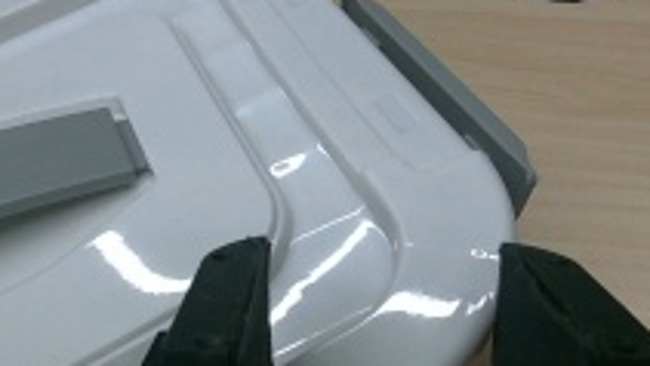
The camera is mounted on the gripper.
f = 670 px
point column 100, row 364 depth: 10 cm
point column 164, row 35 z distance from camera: 17 cm
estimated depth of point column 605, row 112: 31 cm
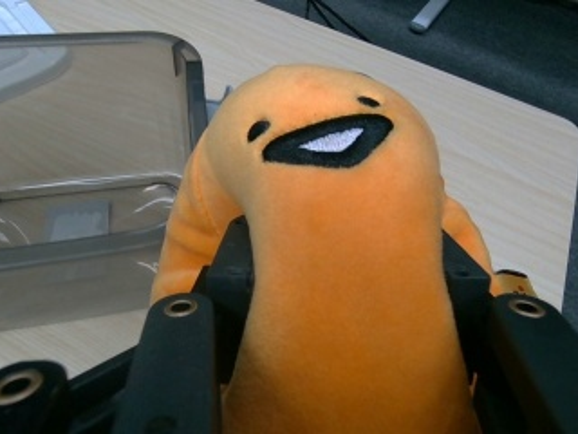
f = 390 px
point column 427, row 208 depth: 8 cm
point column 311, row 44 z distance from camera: 48 cm
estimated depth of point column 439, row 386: 7 cm
